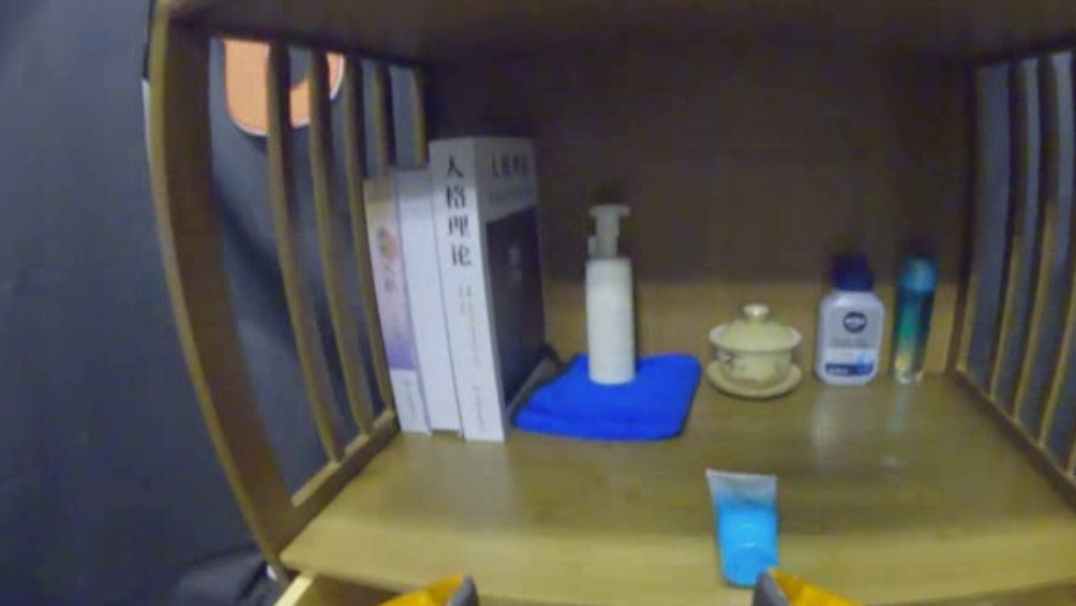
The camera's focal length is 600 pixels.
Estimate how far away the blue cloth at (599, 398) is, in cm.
51.1
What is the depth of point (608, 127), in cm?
53.3
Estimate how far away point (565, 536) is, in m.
0.351
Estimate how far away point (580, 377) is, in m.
0.569
